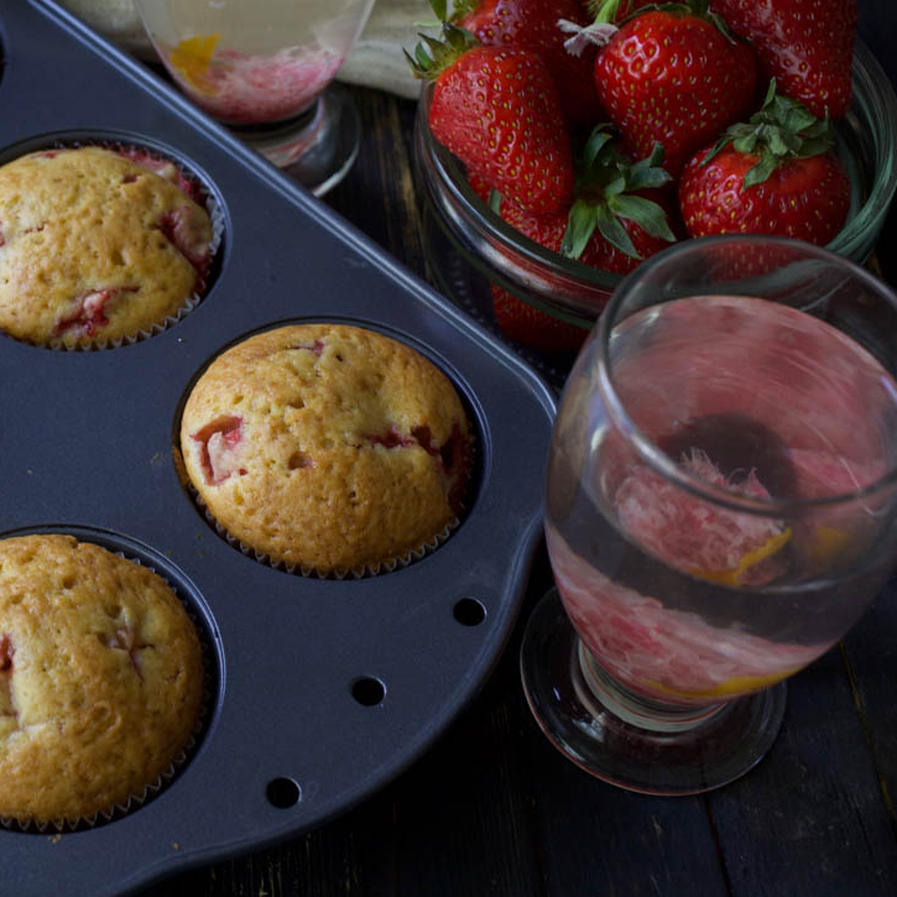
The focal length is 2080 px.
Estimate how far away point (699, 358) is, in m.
0.41
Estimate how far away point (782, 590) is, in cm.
38.3
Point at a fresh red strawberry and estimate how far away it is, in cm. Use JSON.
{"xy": [674, 79], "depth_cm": 47.3}
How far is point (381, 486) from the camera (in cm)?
47.0
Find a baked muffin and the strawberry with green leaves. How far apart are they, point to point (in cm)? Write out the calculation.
Baked muffin: pixel (51, 681), depth: about 44.6 cm
Strawberry with green leaves: pixel (497, 118), depth: about 47.6 cm
Difference across the image: about 16.0 cm
Depth difference = 47.6 - 44.6 = 3.0 cm
Straight-line distance = sqrt(difference across the image^2 + depth difference^2) = sqrt(16.0^2 + 3.0^2) = 16.3 cm
